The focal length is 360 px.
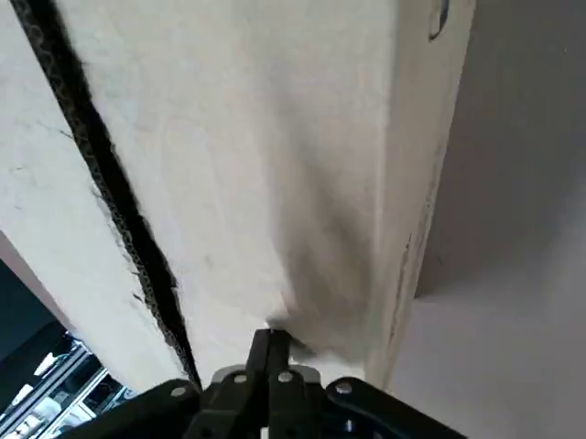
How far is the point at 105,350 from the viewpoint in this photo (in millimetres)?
317

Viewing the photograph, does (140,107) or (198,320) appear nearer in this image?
(140,107)

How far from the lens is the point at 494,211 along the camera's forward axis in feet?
0.912

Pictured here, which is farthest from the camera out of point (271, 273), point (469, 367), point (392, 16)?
point (469, 367)

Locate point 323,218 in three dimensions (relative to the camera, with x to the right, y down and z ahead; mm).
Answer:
(9, -1, 108)

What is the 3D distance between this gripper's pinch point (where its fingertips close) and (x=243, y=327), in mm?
22

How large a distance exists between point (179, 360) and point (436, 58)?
0.233 metres

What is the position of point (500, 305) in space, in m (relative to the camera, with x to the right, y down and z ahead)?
(0.192, 0.079, 0.328)

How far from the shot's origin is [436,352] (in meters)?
0.407

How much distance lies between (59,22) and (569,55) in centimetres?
25.1

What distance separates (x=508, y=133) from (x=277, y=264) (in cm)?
20.3

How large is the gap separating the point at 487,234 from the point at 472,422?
305 mm

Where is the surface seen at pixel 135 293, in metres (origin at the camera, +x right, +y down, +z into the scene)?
(-0.091, 0.041, 0.202)

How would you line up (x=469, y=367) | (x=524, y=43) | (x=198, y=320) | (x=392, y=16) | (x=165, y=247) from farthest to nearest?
1. (x=469, y=367)
2. (x=524, y=43)
3. (x=198, y=320)
4. (x=165, y=247)
5. (x=392, y=16)

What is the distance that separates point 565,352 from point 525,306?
62 millimetres

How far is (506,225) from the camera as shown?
0.918ft

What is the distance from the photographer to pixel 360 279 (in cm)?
11.8

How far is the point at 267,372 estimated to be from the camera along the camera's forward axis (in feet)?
0.387

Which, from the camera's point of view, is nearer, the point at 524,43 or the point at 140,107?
the point at 140,107

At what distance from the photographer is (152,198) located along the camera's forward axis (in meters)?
0.138

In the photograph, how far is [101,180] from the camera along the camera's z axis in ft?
0.472

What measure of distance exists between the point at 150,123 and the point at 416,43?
0.267 feet

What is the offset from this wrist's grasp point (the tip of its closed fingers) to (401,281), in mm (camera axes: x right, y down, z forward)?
(60, -26, 14)

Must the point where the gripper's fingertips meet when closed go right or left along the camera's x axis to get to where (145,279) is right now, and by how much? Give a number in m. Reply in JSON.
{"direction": "left", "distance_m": 0.070}

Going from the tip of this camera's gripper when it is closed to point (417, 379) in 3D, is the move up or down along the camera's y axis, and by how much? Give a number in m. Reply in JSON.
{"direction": "down", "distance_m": 0.149}

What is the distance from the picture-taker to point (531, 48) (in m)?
0.209

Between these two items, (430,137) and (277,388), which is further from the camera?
(430,137)
